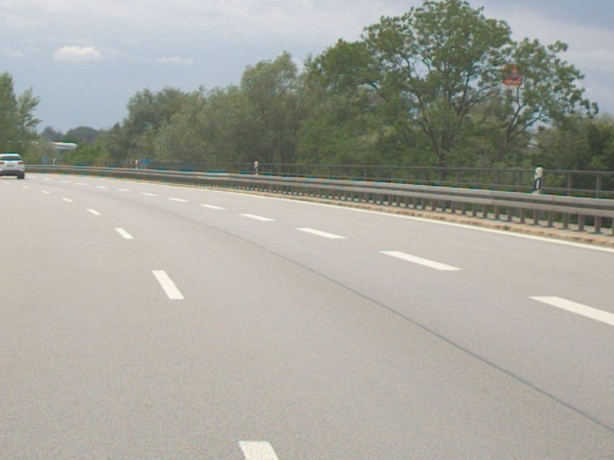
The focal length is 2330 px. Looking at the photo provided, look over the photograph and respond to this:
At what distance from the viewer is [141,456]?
38.1 feet

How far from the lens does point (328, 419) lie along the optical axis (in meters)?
13.5

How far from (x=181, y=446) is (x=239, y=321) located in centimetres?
890

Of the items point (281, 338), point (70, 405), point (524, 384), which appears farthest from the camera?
point (281, 338)

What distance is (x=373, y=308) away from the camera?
74.2 ft

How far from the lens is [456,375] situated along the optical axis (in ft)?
52.8

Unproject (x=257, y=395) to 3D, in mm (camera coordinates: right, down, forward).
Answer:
(-310, 1028, 14610)

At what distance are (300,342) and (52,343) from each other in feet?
6.48

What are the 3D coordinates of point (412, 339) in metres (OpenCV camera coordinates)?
(0.86, 0.89, 19.12)

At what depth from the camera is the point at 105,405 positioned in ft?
45.6

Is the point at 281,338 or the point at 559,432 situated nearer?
the point at 559,432

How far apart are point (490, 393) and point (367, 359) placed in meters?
2.48

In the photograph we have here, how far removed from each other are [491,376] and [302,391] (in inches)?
62.7

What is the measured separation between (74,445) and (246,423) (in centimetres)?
133

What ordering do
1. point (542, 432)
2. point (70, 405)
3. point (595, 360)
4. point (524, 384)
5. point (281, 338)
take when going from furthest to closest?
point (281, 338), point (595, 360), point (524, 384), point (70, 405), point (542, 432)

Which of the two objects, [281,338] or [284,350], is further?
[281,338]

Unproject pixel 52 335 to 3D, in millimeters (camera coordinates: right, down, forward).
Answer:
(-2100, 868, 19131)

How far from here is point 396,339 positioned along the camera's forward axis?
19.1 meters

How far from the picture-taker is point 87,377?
15.5 meters

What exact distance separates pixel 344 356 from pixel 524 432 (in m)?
4.85

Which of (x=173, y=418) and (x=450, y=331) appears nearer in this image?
(x=173, y=418)

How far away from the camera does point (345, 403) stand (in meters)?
14.1

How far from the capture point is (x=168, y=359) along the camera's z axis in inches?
668
